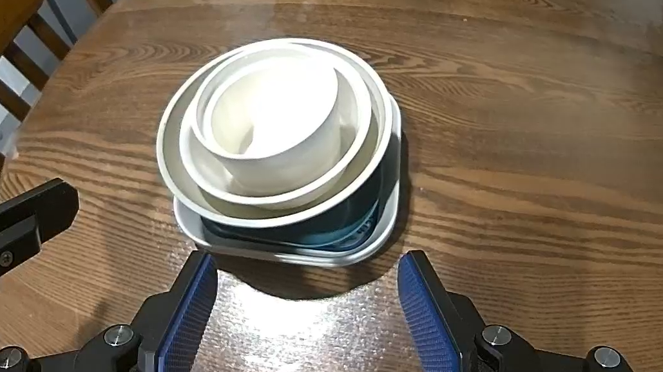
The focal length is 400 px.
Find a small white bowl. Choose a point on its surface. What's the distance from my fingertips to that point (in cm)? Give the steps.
Where the fingertips would meet: at (312, 264), depth ≈ 12.9 cm
Small white bowl: at (271, 126), depth ≈ 23.5 cm
Forward = object depth - fingertip depth = 23.5 - 12.9 = 10.6 cm
Right of the fingertips ≈ -2.4 cm
Down from the fingertips ≈ -5.4 cm
Straight-line distance = √(forward² + right² + down²) = √(10.6² + (-2.4)² + (-5.4)²) = 12.1 cm
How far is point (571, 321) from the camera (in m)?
0.198
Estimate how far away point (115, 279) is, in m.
0.254
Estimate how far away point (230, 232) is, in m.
0.236
